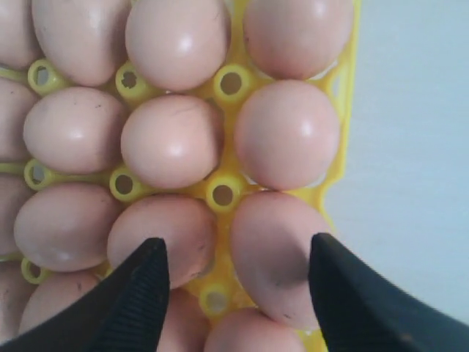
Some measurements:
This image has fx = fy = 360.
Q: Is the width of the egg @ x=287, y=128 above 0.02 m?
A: yep
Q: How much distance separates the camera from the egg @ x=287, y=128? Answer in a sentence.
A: The estimated depth of the egg @ x=287, y=128 from the camera is 132 mm.
